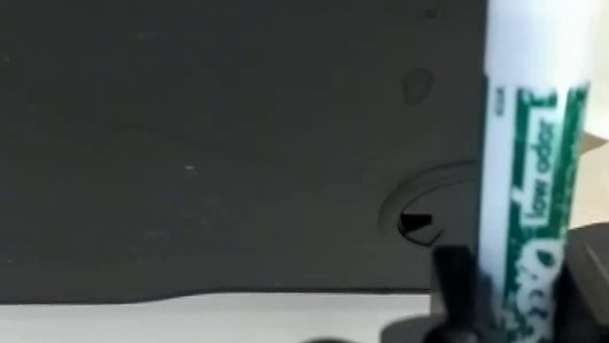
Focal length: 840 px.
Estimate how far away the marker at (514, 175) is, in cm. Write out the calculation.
Physical size ≈ 1.5 cm
Endpoints: (481, 171), (573, 183)
Size in pixels = √((573 - 481)² + (183 - 171)²) = 93 px
Distance = focal length × physical size / size in pixels = 840 × 1.5 / 93 = 13.5 cm
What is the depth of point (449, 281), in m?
0.153
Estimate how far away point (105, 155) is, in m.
0.312
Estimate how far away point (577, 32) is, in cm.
12.9
